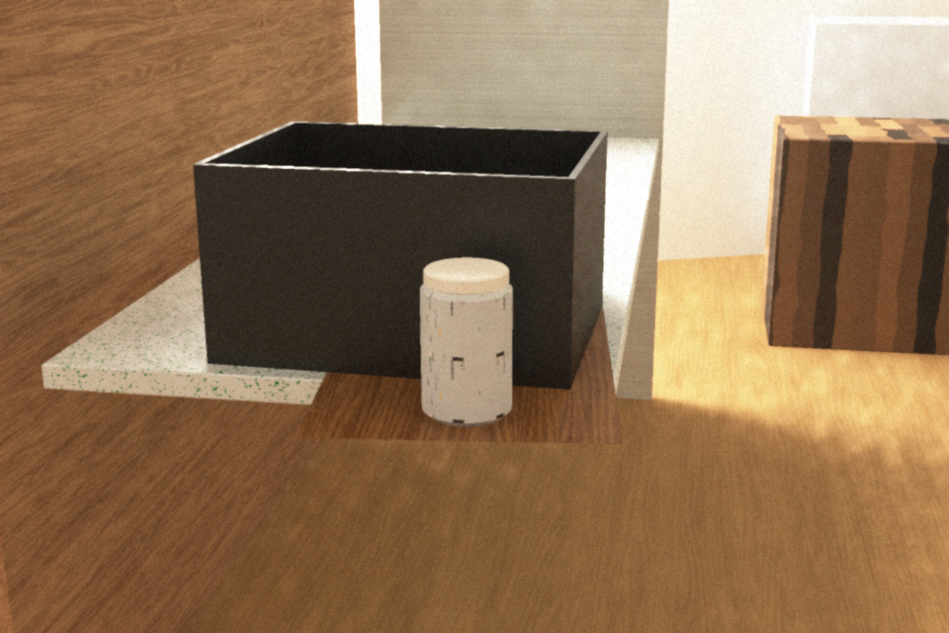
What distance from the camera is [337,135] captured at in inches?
61.36

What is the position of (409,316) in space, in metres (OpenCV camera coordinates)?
(-0.067, 0.001, 1.294)

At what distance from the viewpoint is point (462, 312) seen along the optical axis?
1.15 metres

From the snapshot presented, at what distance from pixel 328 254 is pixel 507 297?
0.23 metres

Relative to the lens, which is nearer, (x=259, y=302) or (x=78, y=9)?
(x=259, y=302)

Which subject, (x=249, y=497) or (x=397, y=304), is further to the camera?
(x=249, y=497)

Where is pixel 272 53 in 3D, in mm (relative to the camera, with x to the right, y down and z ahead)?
(-370, -480, 2273)

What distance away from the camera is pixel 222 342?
1349 mm

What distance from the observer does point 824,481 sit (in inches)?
99.21

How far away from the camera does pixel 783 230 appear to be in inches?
126.78

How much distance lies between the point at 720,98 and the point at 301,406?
6.852ft

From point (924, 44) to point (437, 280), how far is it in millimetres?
3085

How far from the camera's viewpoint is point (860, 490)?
2.48 m

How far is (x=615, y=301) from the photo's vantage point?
158.1 centimetres

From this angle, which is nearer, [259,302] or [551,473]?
[259,302]

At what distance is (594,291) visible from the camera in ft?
4.77

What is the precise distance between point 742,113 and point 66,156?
293.1cm
